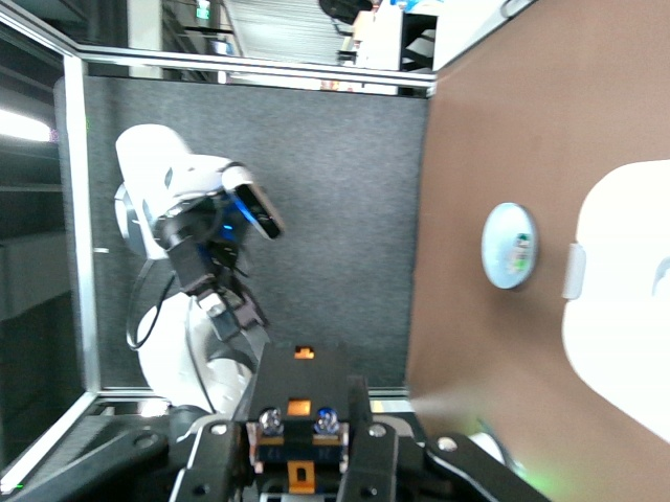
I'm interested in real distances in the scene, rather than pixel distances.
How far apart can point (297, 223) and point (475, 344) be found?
79.1 cm

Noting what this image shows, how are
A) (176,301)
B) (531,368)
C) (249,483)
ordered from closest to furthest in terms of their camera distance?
(249,483) < (176,301) < (531,368)

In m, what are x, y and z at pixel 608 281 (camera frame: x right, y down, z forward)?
(0.276, 0.029, 0.409)

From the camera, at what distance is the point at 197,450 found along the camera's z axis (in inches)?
4.16

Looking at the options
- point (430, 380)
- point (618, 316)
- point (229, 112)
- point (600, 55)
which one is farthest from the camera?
point (229, 112)

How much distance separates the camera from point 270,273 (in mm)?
1554

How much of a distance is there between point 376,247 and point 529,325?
0.806 metres

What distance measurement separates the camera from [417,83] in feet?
4.656

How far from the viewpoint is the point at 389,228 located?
1.547m

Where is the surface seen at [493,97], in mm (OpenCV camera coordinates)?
(378, -377, 977)

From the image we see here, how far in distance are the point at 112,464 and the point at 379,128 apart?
1503mm

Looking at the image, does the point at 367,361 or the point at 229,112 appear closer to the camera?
the point at 229,112

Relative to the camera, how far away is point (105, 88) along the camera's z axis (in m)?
1.426

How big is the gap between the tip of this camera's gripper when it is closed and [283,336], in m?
1.459

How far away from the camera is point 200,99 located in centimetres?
146.1

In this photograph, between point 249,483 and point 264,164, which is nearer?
point 249,483

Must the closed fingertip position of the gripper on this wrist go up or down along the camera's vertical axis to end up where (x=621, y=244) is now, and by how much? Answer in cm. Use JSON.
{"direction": "up", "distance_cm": 6.8}

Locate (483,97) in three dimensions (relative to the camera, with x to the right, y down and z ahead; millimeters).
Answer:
(373, -399, 1033)

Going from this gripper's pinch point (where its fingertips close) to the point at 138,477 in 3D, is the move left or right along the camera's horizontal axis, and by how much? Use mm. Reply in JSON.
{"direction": "left", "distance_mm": 39}

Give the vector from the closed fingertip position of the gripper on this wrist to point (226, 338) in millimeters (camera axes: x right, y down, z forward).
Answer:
(-104, 29, 256)

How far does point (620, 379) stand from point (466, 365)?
0.706 m

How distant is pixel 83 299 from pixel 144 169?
3.915 feet

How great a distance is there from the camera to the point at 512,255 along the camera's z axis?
830 mm

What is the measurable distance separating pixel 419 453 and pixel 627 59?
70.7cm

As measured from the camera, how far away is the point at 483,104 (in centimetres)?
103.2

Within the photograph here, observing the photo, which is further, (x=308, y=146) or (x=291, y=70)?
(x=308, y=146)

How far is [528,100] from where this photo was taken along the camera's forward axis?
83.4cm
